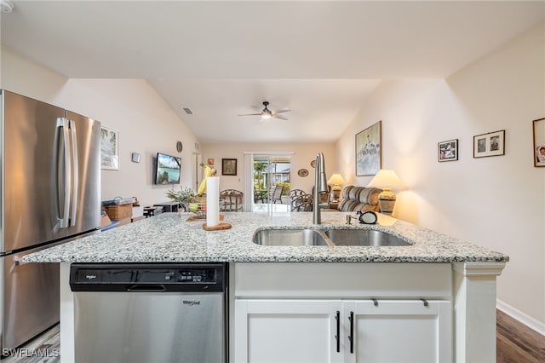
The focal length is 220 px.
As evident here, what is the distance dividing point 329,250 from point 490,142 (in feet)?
7.26

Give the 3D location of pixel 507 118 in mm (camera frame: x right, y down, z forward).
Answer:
(2029, -539, 1909)

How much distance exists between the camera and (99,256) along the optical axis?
34.9 inches

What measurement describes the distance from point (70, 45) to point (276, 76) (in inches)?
73.3

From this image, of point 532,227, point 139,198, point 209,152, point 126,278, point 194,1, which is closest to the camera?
point 126,278

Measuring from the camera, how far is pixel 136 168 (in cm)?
402

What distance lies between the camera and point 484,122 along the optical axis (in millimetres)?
2127

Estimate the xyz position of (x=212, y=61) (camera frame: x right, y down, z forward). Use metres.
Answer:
(-0.59, -1.17, 2.17)

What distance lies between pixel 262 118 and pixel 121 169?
2745 millimetres

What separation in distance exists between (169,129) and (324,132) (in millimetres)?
4189

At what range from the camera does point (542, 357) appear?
1.45 metres

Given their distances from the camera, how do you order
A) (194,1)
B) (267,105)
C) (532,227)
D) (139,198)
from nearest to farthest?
(194,1)
(532,227)
(139,198)
(267,105)

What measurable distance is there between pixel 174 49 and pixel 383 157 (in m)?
3.74

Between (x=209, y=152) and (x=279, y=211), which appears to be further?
(x=209, y=152)

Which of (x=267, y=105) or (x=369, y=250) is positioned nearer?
(x=369, y=250)

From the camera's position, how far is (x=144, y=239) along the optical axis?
1135 millimetres

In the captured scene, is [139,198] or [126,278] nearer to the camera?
[126,278]

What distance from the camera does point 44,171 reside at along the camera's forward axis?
1.63 meters

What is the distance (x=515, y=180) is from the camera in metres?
1.86

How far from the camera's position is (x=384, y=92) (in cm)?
409

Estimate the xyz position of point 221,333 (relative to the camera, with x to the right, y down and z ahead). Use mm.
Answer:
(-207, 622, 906)

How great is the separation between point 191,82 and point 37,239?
3.57 meters

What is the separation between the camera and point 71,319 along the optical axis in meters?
0.92
